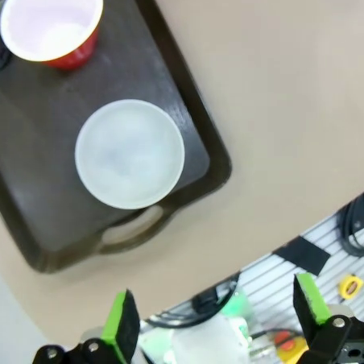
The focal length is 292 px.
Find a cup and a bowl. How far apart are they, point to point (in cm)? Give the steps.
Cup: pixel (52, 19), depth ≈ 21.2 cm
Bowl: pixel (129, 154), depth ≈ 31.8 cm
Offset across the image ≈ 12.6 cm
Depth offset = 31.8 - 21.2 = 10.6 cm
Straight-line distance = √(offset across the image² + depth offset²) = √(12.6² + 10.6²) = 16.5 cm
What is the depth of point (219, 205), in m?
0.38
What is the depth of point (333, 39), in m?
0.38
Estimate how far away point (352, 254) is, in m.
0.60
